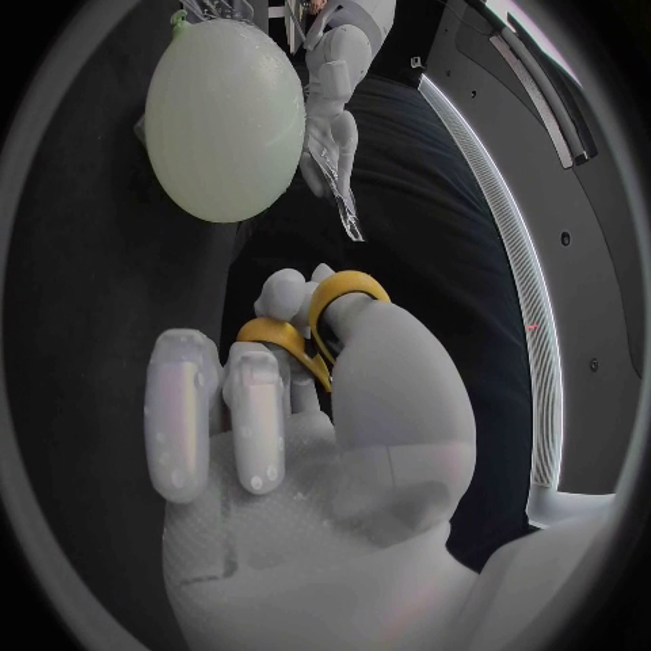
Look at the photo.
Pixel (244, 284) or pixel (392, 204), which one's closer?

pixel (244, 284)

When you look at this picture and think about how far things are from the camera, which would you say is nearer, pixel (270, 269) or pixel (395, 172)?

pixel (270, 269)

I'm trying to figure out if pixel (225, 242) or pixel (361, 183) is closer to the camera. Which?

pixel (225, 242)

